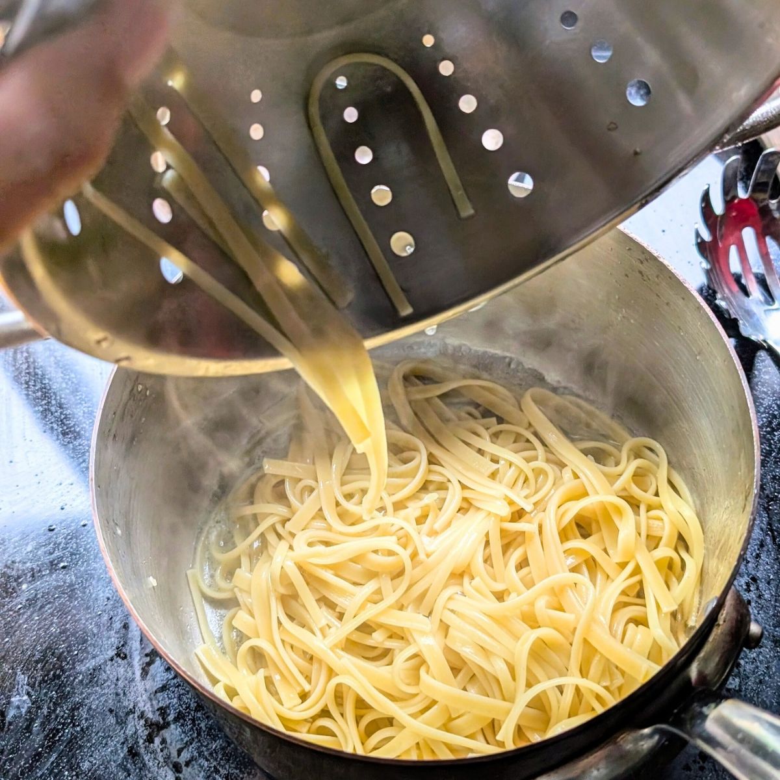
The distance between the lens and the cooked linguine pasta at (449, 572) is 45.0 cm.
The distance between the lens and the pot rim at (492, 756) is 32.5 cm.
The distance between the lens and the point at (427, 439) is 50.0 cm.
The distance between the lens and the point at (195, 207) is 32.2 cm.
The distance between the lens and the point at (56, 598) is 44.3 cm.
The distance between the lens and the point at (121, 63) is 28.9 cm.
